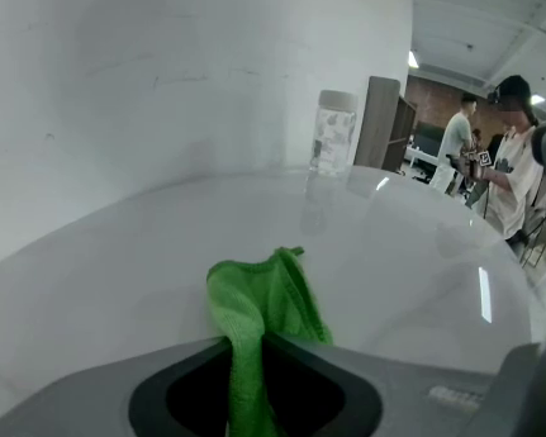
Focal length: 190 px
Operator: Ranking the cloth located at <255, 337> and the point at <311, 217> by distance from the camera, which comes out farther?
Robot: the point at <311, 217>
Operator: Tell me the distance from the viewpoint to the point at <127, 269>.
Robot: approx. 0.144 m
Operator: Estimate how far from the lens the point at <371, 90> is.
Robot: approx. 0.737 m
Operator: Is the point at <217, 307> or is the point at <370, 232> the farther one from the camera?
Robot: the point at <370, 232>
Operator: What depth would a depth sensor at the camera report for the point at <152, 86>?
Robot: approx. 0.219 m
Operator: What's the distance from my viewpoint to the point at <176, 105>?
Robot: approx. 0.257 m
